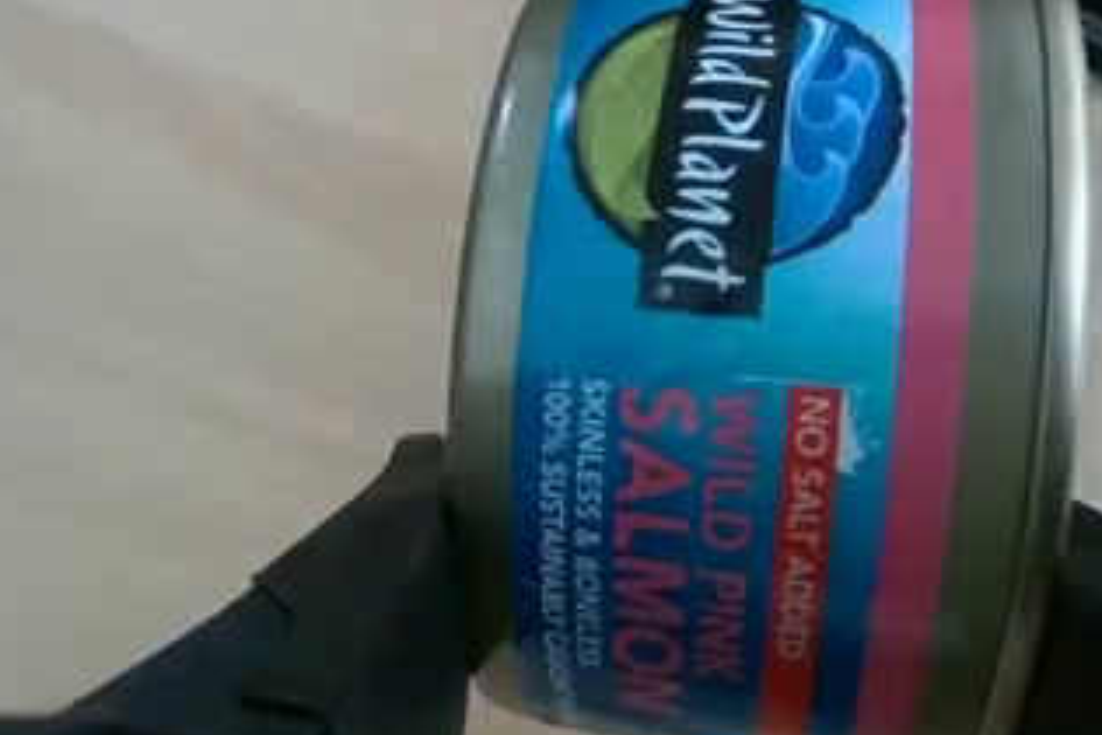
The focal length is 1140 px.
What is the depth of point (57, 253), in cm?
34.2
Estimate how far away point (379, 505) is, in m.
0.089
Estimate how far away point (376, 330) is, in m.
0.381
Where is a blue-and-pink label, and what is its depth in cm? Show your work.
Pixel: (753, 222)
Edge pixels: (521, 328), (964, 366)
Size in the image = √((964 - 521)² + (366 - 328)²) = 445 px
Actual size ≈ 3.1 cm
Depth = focal length · actual size / size in the image = 1140 · 3.1 / 445 = 7.9 cm
